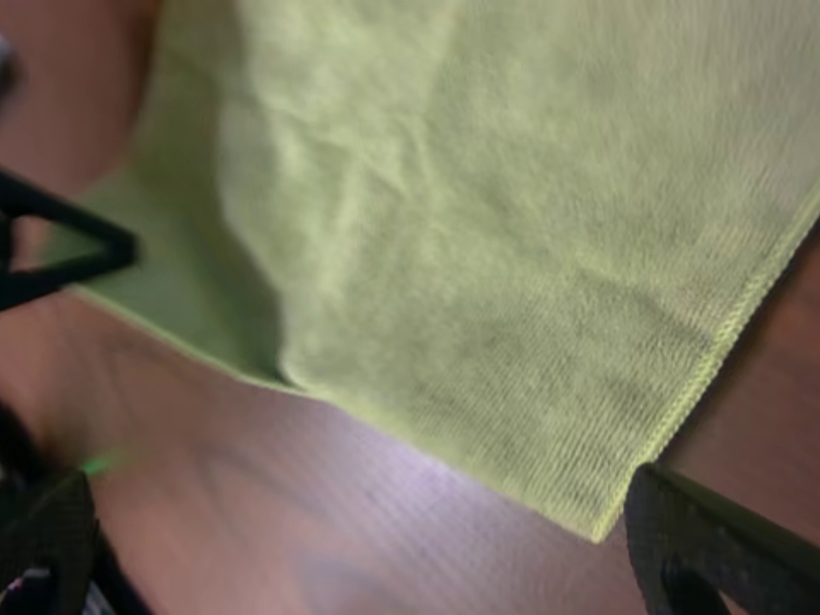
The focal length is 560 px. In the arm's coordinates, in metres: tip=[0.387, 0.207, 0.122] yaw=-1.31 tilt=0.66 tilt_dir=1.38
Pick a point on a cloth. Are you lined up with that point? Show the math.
Cloth: pixel (468, 202)
Where the gripper would land if lowered straight down: (564, 355)
Gap right in the picture: about -0.040 m
Gap up in the picture: about 0.055 m
Picture right, in the arm's axes = (cos(yaw), sin(yaw)) = (cos(-1.31), sin(-1.31)) = (0.258, -0.966)
Picture up, in the arm's axes = (-sin(yaw), cos(yaw)) = (0.966, 0.258)
Move = gap right * picture right + gap up * picture up = -0.040 * (0.258, -0.966) + 0.055 * (0.966, 0.258) = (0.043, 0.053) m
Target = tip + move = (0.387, 0.207) + (0.043, 0.053) = (0.430, 0.260) m
Distance to move = sqrt(0.043^2 + 0.053^2) = 0.068 m
Lined up (within 0.02 m)? 0.068 >= 0.02, so no
